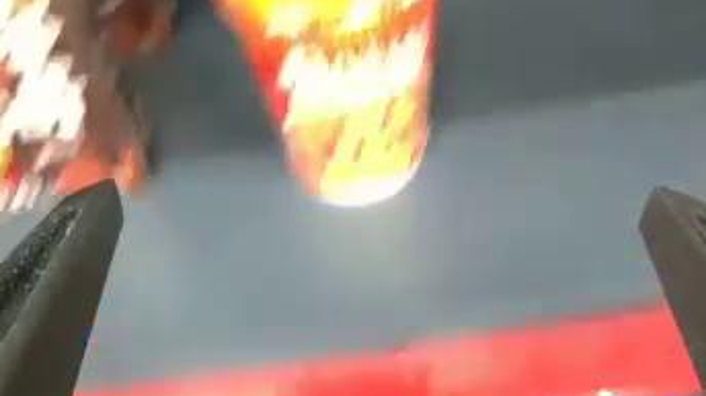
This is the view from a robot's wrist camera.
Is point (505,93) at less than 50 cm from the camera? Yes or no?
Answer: yes
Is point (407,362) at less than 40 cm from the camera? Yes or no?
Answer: yes
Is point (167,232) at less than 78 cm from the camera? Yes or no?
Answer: yes
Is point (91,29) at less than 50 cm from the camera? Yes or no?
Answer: yes
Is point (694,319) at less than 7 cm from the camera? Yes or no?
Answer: no
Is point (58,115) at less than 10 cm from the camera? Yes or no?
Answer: no
